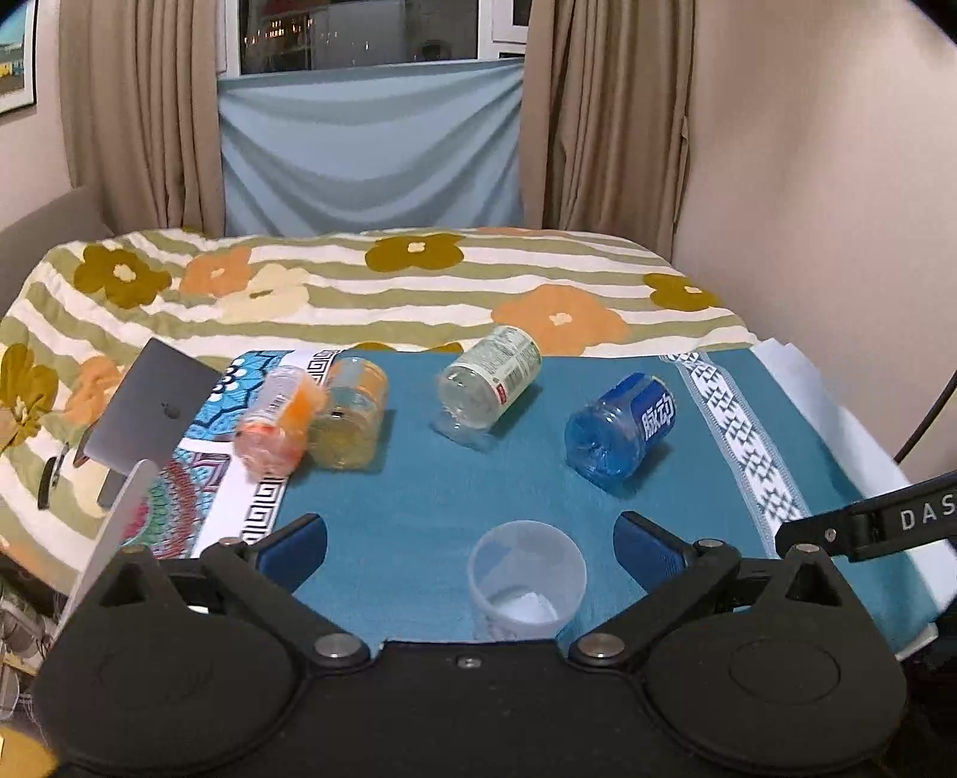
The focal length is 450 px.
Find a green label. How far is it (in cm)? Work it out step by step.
Location: (491, 380)
Opposite edges: (481, 339), (525, 388)
Span in pixels = sqrt((525 - 481)**2 + (388 - 339)**2) = 66 px
Actual span ~ 5.7 cm
Depth = focal length * actual span / span in pixels = 450 * 5.7 / 66 = 38.9 cm
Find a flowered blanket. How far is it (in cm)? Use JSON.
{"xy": [418, 280], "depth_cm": 101.6}
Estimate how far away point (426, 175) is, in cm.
144.0
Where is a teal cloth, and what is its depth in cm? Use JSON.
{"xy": [418, 497], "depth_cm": 34.0}
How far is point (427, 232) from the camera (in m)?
1.231
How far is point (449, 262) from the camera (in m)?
1.081
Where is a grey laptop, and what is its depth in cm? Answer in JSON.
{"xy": [149, 412], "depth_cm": 56.7}
